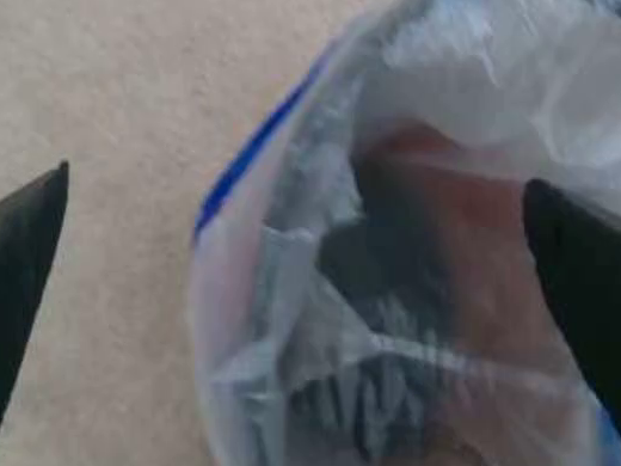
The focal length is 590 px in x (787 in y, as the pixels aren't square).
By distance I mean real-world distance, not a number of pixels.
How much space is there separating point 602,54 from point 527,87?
1.12 inches

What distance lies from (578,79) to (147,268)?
301 mm

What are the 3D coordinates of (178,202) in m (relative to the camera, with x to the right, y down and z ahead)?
(-0.101, -0.018, 0.436)

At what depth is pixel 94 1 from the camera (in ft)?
1.40

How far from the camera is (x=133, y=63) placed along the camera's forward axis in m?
0.43

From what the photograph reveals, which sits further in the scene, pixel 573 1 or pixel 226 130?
pixel 226 130

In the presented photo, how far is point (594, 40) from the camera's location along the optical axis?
0.779 ft

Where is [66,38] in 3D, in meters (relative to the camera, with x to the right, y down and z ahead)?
(-0.186, -0.111, 0.420)

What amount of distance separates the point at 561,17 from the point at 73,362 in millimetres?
349

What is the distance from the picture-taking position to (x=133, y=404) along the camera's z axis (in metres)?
0.42

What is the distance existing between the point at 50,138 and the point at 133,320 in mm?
119

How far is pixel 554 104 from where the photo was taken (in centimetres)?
25.3

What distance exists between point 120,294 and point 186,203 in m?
0.07

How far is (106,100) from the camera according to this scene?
0.43 m

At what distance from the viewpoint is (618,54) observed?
239 mm

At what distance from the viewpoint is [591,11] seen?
231mm

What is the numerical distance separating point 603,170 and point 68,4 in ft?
1.20

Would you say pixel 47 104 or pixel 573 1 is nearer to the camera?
pixel 573 1

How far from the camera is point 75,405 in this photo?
0.41m

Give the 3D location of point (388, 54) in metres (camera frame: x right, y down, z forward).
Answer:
(0.028, -0.050, 0.216)
